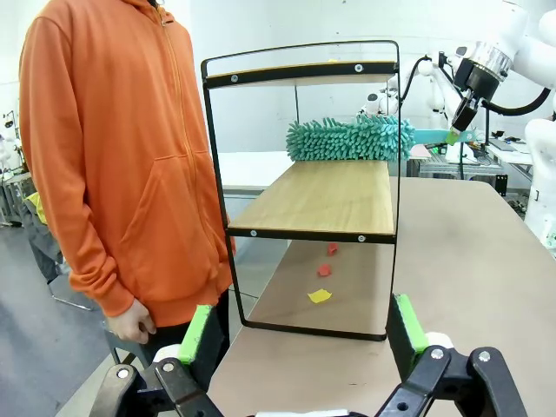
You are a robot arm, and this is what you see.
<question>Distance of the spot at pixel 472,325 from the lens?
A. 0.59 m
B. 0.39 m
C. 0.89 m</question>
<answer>B</answer>
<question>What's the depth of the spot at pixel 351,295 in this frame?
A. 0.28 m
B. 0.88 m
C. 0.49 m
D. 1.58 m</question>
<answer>C</answer>
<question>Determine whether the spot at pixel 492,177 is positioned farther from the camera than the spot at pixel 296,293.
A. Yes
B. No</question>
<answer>A</answer>
